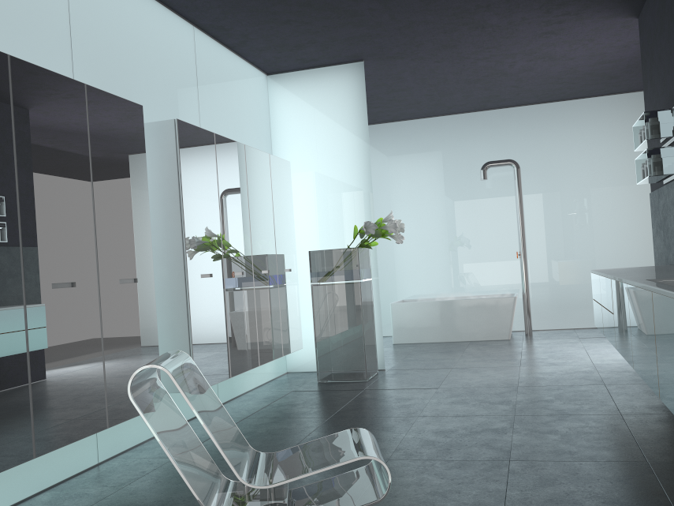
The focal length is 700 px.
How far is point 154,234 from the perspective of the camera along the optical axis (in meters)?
5.71

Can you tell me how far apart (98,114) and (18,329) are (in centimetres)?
159

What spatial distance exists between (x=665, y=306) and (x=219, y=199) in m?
4.15

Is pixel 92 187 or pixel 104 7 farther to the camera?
pixel 104 7

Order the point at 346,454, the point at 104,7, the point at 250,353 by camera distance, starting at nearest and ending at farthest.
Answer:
1. the point at 346,454
2. the point at 104,7
3. the point at 250,353

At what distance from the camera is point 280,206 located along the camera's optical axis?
785 cm

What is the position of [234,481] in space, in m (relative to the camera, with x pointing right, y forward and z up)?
(-0.59, 4.04, -1.32)

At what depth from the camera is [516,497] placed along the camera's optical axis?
12.1 ft

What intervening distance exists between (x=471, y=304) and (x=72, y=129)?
7632 millimetres

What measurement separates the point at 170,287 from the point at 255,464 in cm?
227

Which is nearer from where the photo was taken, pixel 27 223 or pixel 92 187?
pixel 27 223

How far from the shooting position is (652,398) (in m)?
5.89

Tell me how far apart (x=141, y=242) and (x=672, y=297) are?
349 cm

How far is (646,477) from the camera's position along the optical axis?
3868mm

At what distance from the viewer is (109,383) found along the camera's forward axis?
4.50 metres

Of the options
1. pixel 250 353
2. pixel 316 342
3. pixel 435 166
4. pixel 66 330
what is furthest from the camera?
pixel 435 166

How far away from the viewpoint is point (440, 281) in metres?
12.1

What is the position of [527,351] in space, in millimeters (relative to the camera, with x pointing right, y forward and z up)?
(2525, 9236, -1305)

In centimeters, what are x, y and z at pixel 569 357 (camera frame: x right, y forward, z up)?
(284, 851, -127)

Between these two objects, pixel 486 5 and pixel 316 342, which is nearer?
pixel 486 5

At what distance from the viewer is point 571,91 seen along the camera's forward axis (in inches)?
432

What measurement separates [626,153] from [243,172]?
23.5 ft

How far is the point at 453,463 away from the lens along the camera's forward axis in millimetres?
4393
